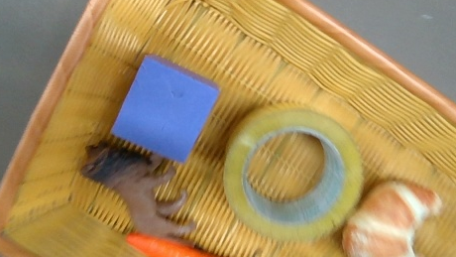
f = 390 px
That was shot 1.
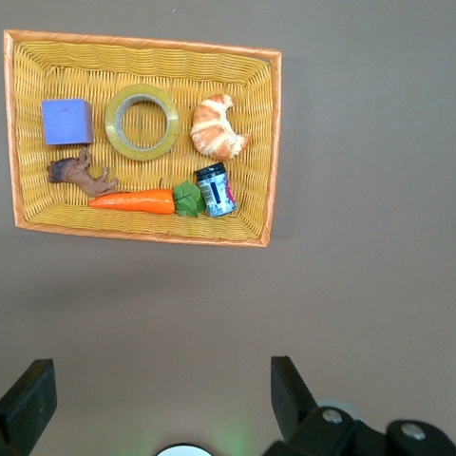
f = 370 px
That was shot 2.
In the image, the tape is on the left.
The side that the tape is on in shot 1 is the right.
